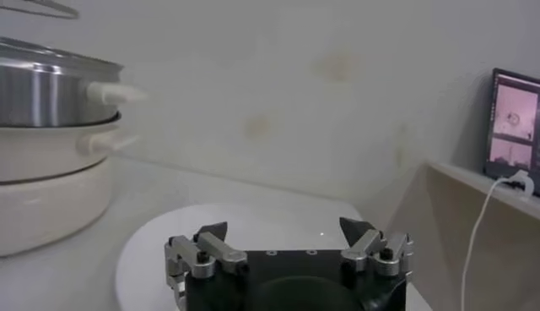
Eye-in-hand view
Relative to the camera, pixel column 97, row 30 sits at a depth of sixty-one centimetres.
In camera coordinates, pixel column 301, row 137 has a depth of sixty-eight centimetres.
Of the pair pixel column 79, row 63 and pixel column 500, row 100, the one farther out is pixel column 500, row 100.
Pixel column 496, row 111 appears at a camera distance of sixty-six centimetres.
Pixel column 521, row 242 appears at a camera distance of seventy-two centimetres.
